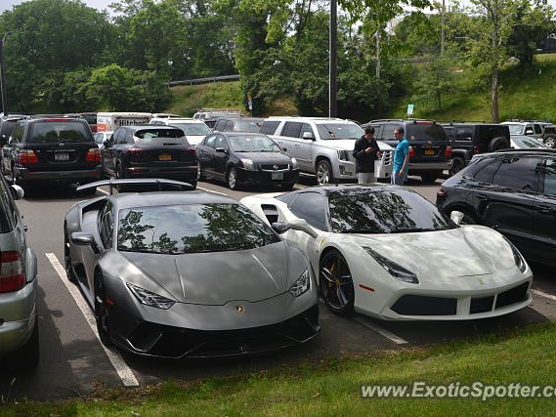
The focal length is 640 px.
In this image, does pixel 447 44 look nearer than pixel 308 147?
No

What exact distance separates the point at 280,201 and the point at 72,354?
380 cm

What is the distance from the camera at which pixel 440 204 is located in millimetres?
9870

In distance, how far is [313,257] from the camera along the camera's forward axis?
7255mm

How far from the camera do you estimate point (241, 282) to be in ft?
17.8

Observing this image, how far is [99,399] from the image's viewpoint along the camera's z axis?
4691mm

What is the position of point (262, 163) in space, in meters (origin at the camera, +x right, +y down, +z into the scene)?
(-0.43, -1.23, 17.44)

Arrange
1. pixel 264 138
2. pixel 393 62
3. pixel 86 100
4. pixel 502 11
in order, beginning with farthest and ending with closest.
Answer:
pixel 86 100 > pixel 393 62 > pixel 502 11 > pixel 264 138

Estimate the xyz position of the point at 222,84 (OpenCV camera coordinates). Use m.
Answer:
(-6.32, -14.10, 72.49)

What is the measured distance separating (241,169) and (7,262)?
13.1 m

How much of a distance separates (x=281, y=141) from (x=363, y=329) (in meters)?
14.6

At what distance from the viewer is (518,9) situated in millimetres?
43643

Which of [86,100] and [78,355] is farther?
[86,100]

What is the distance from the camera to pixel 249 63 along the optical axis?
200 ft

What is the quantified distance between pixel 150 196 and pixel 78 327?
1519 millimetres

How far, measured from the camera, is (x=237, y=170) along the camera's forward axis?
17.7 meters

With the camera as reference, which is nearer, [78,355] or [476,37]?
[78,355]

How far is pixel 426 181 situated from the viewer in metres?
20.8

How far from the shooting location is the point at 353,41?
53636mm

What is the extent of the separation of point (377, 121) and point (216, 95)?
1981 inches

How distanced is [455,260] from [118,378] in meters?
3.43

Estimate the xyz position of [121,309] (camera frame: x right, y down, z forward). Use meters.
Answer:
(-1.29, 0.83, 5.26)

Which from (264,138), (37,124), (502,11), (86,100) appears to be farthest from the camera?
(86,100)
